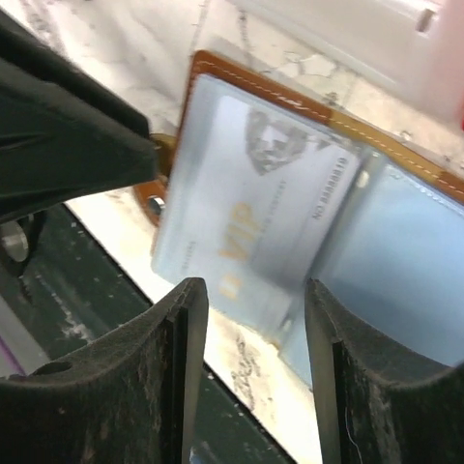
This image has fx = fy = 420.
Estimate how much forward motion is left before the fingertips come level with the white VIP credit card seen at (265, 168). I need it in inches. 1.3in.
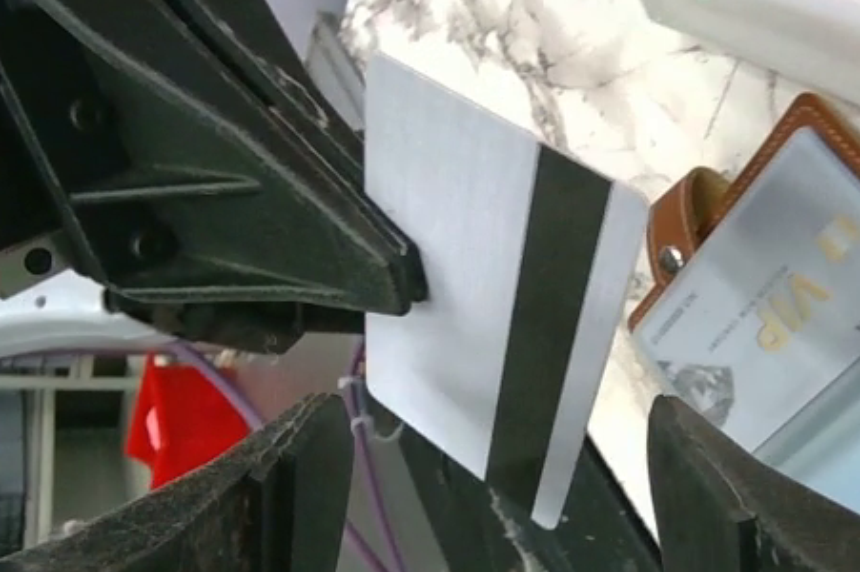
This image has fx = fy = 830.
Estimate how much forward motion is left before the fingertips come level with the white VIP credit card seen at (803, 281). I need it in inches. 2.7in.
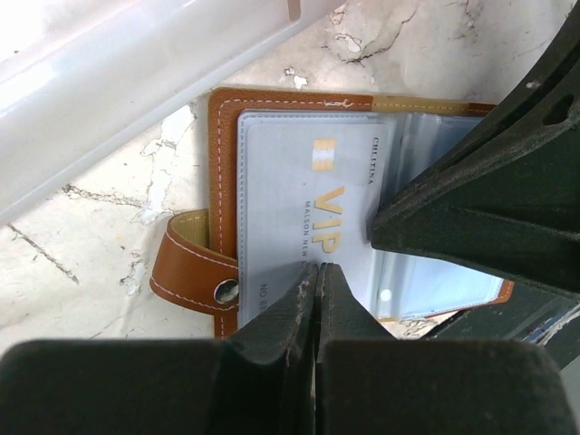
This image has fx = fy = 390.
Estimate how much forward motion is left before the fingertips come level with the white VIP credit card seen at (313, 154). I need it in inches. 0.9in.
